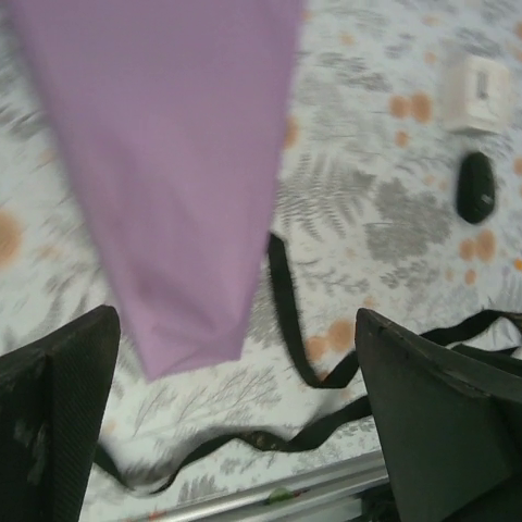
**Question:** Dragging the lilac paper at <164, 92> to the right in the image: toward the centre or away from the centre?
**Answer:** Toward the centre.

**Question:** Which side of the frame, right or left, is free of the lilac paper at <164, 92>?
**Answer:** Right.

